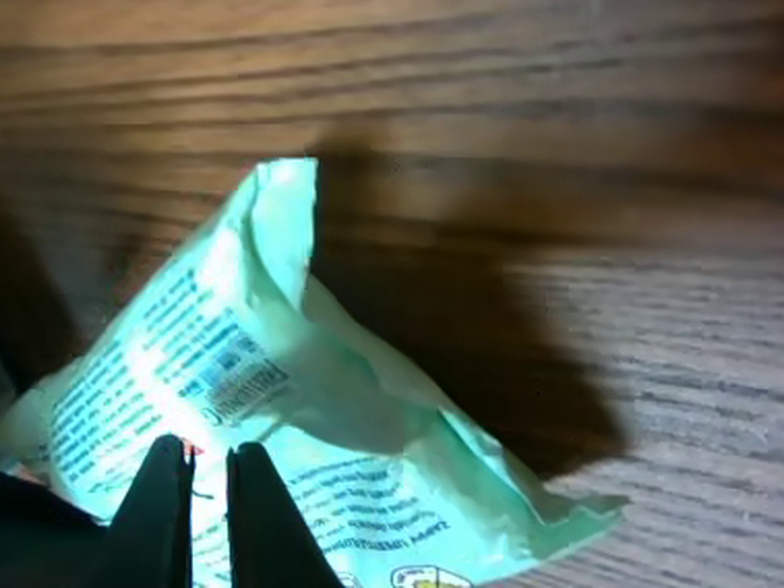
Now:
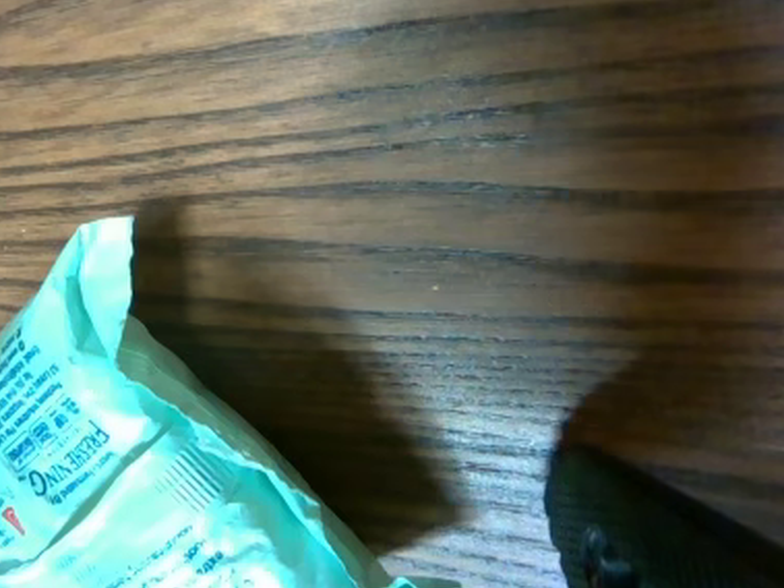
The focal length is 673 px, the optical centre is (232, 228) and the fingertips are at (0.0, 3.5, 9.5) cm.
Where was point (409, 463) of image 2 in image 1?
[578, 390]
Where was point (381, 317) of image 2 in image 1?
[568, 241]
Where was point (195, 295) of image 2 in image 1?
[368, 212]
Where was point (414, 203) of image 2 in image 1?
[619, 124]
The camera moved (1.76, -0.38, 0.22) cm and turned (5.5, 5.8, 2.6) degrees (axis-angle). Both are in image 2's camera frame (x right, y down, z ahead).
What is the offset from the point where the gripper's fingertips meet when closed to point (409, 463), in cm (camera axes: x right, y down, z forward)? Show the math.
Match in image 1: (578, 390)
Lens distortion: small
Without the rotation = (578, 390) rotated by (-5.5, -5.8, -2.6) degrees = (512, 437)
Parallax in x = 512 - 409 = 103 px
Pixels from centre = 512 - 232 = 280 px
Depth = (focal length · move right - pixels from centre · move ahead) / parallax = (673 · 1.76 - 280 · 0.22) / 103 = (1184.48 - 61.6) / 103 = 1122.88 / 103 = 10.9 cm
Right of the camera = (x - centre x) · depth / focal length = (409 - 232) · 10.9 / 673 = 2.9 cm
Down from the camera = (y - centre y) · depth / focal length = (463 - 228) · 10.9 / 673 = 3.8 cm
From the fingertips = (right, down, depth) - fingertips = (2.9, 3.8, 10.9) - (0.0, 3.5, 9.5) = (2.9, 0.3, 1.4) cm
If I closed now, would that point be between the fingertips? maybe
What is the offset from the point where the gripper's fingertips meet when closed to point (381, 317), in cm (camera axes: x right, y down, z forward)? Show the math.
Match in image 1: (568, 241)
Lens distortion: small
Without the rotation = (568, 241) rotated by (-5.5, -5.8, -2.6) degrees = (490, 291)
Parallax in x = 490 - 381 = 109 px
Pixels from centre = 490 - 232 = 258 px
Depth = (focal length · move right - pixels from centre · move ahead) / parallax = (673 · 1.76 - 258 · 0.22) / 109 = (1184.48 - 56.76) / 109 = 1127.72 / 109 = 10.3 cm
Right of the camera = (x - centre x) · depth / focal length = (381 - 232) · 10.3 / 673 = 2.3 cm
Down from the camera = (y - centre y) · depth / focal length = (317 - 228) · 10.3 / 673 = 1.4 cm
From the fingertips = (right, down, depth) - fingertips = (2.3, 1.4, 10.3) - (0.0, 3.5, 9.5) = (2.3, -2.1, 0.8) cm
If I closed now, would that point be between the fingertips? no
